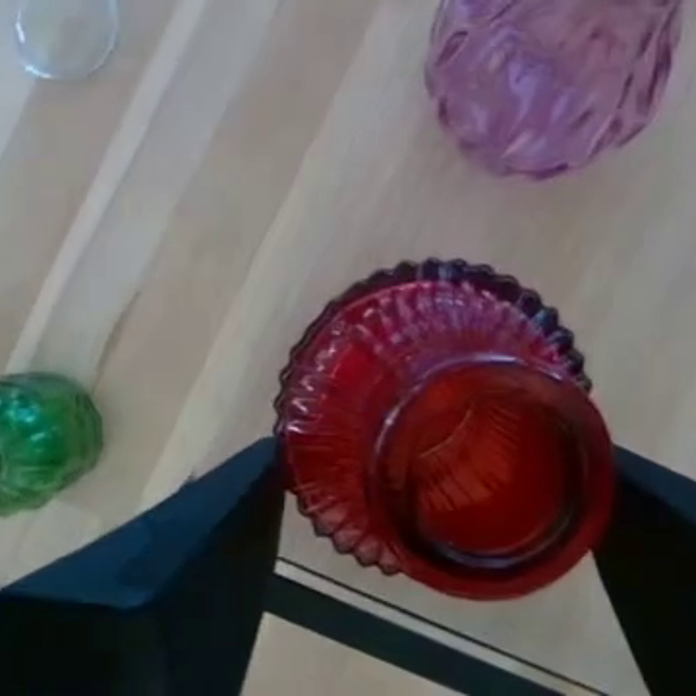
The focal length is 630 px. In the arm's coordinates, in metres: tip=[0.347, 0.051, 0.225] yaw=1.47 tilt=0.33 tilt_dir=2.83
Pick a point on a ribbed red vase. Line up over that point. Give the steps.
Ribbed red vase: pixel (439, 428)
Going straight down, the gripper lands at: (429, 463)
Error right in the picture ≈ -0.001 m
Error up in the picture ≈ 0.009 m
Picture right, in the arm's axes = (cos(yaw), sin(yaw)) = (cos(1.47), sin(1.47)) = (0.101, 0.995)
Picture up, in the arm's axes = (-sin(yaw), cos(yaw)) = (-0.995, 0.101)
Move = error right × picture right + error up × picture up = -0.001 × (0.101, 0.995) + 0.009 × (-0.995, 0.101) = (-0.009, 0.000) m
Target = tip + move = (0.347, 0.051) + (-0.009, 0.000) = (0.338, 0.051) m
Distance to move = √((-0.009)² + 0.000²) = 0.009 m
Lined up before moving (within 0.02 m)? 0.009 < 0.02, so yes
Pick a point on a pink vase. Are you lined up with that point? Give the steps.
Pink vase: pixel (548, 68)
Going straight down, the gripper lands at: (429, 463)
Error right in the picture ≈ 0.035 m
Error up in the picture ≈ 0.085 m
Picture right, in the arm's axes = (cos(yaw), sin(yaw)) = (cos(1.47), sin(1.47)) = (0.101, 0.995)
Picture up, in the arm's axes = (-sin(yaw), cos(yaw)) = (-0.995, 0.101)
Move = error right × picture right + error up × picture up = 0.035 × (0.101, 0.995) + 0.085 × (-0.995, 0.101) = (-0.081, 0.043) m
Target = tip + move = (0.347, 0.051) + (-0.081, 0.043) = (0.266, 0.094) m
Distance to move = √((-0.081)² + 0.043²) = 0.092 m
Lined up (within 0.02 m)? 0.092 ≥ 0.02, so no
